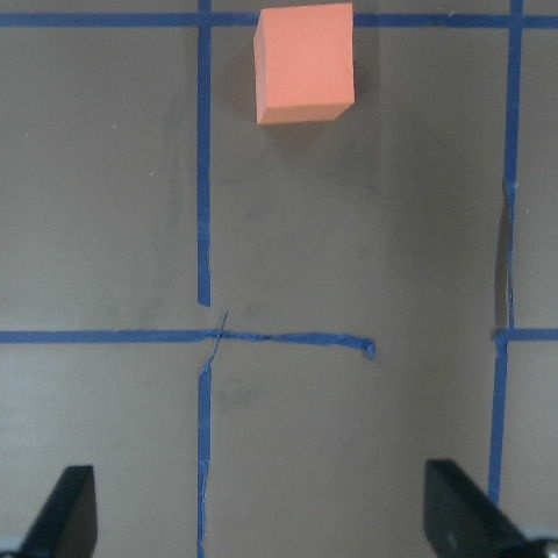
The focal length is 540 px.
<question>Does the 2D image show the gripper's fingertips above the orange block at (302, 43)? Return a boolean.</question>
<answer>false</answer>
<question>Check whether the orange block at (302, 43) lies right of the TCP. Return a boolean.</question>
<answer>true</answer>
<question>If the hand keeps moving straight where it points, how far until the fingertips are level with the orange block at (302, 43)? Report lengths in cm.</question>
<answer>20.9cm</answer>
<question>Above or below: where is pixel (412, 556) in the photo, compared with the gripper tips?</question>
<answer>below</answer>
